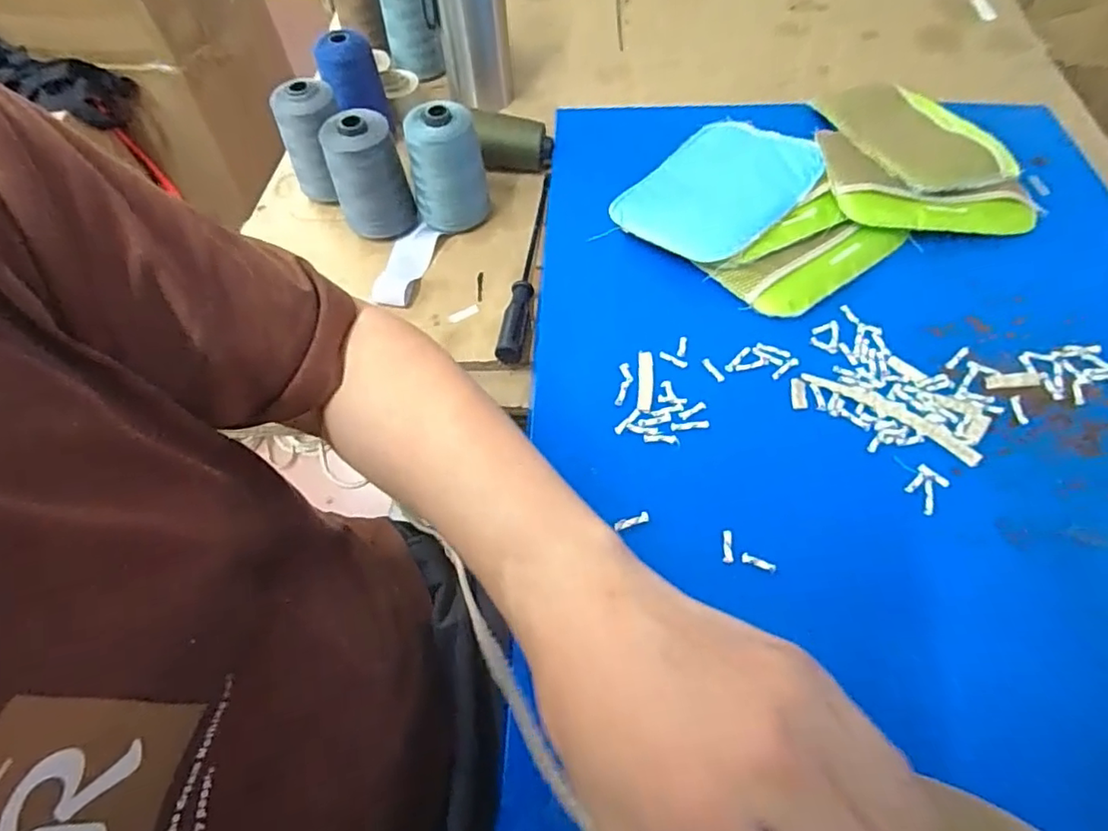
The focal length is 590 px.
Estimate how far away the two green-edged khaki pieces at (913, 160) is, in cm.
60.0
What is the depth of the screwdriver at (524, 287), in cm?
58.9
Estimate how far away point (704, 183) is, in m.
0.576
